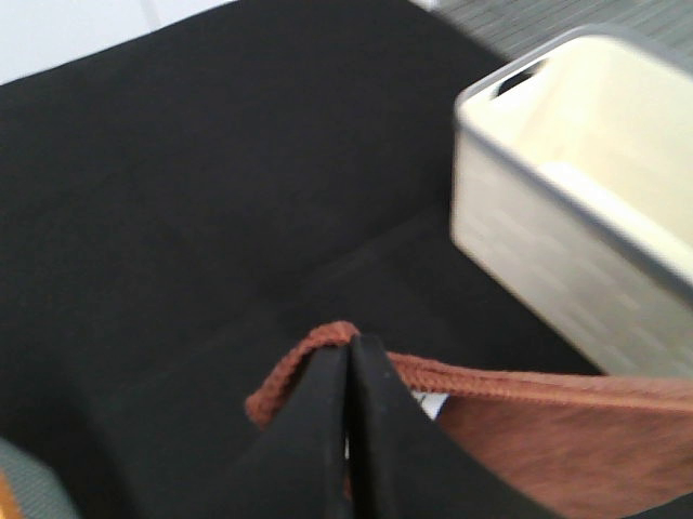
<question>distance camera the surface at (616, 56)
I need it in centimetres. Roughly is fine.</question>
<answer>It's about 62 centimetres away.</answer>
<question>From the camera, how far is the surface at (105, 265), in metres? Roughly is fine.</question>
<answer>I'd estimate 0.68 metres.</answer>
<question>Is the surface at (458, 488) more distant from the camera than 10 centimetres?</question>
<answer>No.</answer>
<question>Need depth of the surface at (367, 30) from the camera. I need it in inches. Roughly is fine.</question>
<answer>Looks like 38 inches.</answer>
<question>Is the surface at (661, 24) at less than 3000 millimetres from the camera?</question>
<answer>Yes.</answer>
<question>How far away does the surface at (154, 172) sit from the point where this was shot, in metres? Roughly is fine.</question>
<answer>The camera is 0.77 metres from the surface at (154, 172).</answer>
